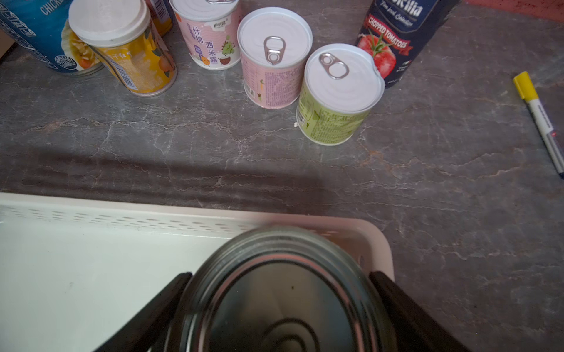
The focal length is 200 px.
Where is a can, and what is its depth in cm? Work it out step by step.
Location: (275, 35)
Edges: (242, 61), (308, 53)
Size in pixels = sqrt((308 - 242)^2 + (61 - 53)^2) = 66 px
True size ≈ 6.6 cm
Depth = focal length * true size / size in pixels = 200 * 6.6 / 66 = 20.0 cm
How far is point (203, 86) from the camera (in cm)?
24.8
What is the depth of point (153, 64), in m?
0.209
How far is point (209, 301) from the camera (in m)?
0.079
